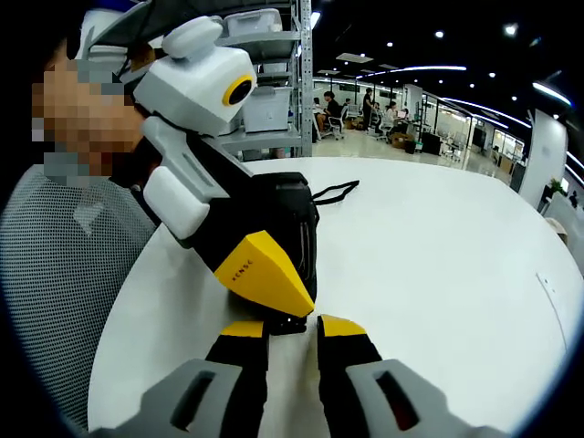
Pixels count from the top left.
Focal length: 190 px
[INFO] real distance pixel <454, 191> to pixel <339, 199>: 30 cm
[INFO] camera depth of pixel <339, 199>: 27 cm
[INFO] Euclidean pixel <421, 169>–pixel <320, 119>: 394 cm
